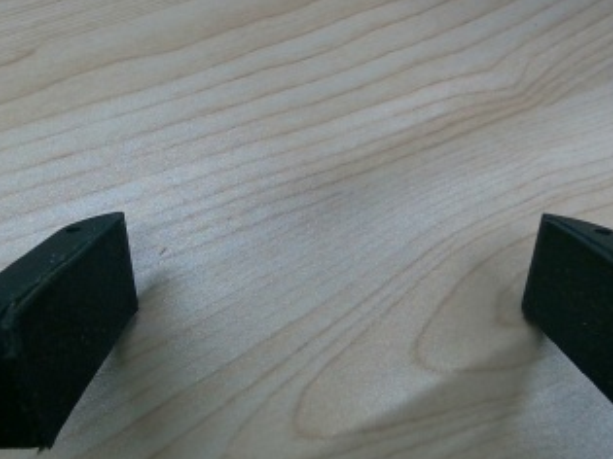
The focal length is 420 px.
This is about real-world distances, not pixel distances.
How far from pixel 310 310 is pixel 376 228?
0.027 meters

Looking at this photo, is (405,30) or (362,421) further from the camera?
(405,30)

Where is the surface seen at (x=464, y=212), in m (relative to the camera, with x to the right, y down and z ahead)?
(0.040, -0.004, 0.108)

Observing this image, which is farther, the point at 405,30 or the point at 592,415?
the point at 405,30

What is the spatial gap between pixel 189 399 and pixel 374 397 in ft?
0.127

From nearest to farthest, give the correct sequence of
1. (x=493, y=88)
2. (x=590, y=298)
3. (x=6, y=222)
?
(x=590, y=298), (x=6, y=222), (x=493, y=88)

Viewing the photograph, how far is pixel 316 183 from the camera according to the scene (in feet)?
0.361

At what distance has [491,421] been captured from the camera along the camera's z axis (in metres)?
0.088

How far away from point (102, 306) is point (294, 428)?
0.045 metres

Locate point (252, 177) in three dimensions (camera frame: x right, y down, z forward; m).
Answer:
(-0.014, -0.013, 0.110)

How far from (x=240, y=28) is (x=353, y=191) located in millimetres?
68

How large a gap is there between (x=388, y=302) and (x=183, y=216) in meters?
0.054

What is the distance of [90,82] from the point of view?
122 mm

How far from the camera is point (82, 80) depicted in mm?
122

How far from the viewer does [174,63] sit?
12.6 cm

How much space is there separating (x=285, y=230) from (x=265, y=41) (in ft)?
0.213

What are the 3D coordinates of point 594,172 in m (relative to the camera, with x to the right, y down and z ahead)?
(0.077, -0.015, 0.114)

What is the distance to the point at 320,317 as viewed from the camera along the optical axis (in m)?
0.096

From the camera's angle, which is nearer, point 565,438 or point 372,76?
point 565,438

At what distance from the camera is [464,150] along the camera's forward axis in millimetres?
116

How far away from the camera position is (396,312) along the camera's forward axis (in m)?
0.097

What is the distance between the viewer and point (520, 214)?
108 mm

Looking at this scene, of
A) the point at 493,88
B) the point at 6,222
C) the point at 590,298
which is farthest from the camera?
the point at 493,88
